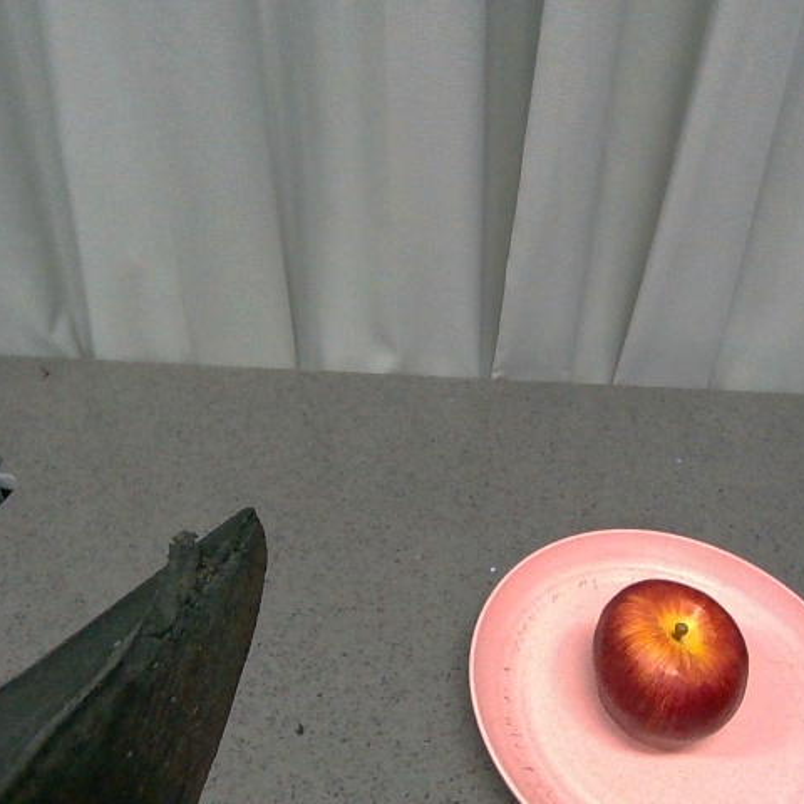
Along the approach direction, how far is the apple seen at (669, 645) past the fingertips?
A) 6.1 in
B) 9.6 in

A

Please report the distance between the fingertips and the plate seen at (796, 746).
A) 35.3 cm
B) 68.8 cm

A

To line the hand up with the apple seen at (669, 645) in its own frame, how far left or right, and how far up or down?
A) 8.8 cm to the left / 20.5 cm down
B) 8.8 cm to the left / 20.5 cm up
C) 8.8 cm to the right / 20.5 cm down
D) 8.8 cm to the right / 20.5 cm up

C

